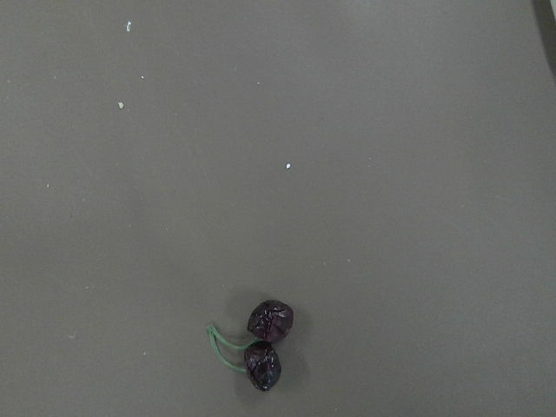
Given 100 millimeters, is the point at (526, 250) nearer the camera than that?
no
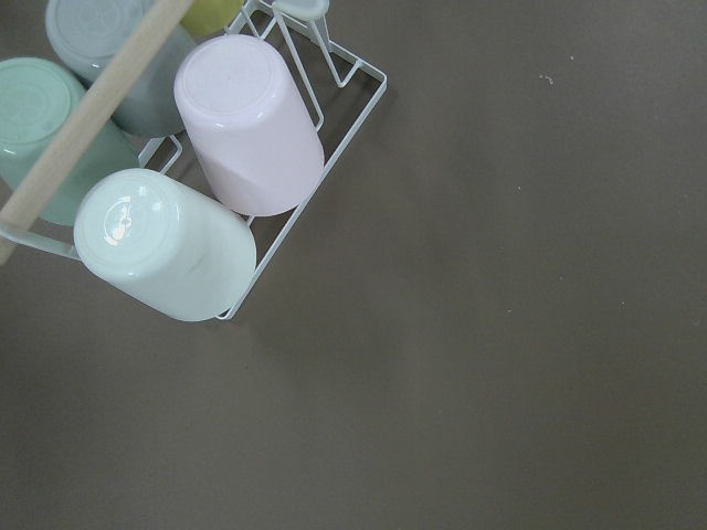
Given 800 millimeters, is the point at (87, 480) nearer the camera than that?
yes
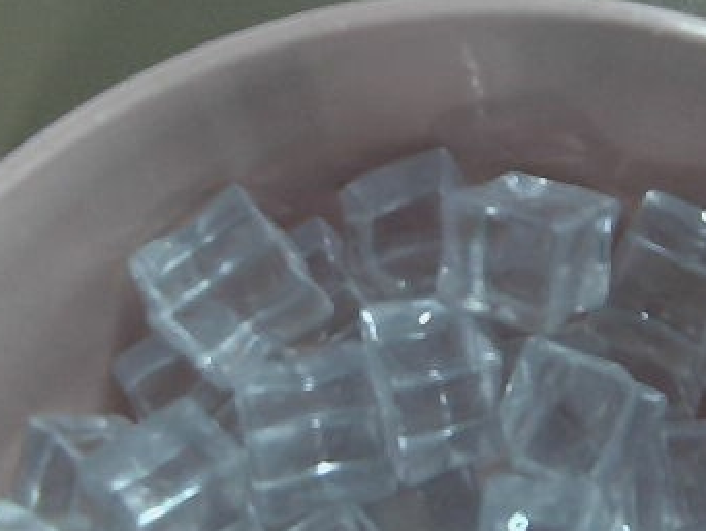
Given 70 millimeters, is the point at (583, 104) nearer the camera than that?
no
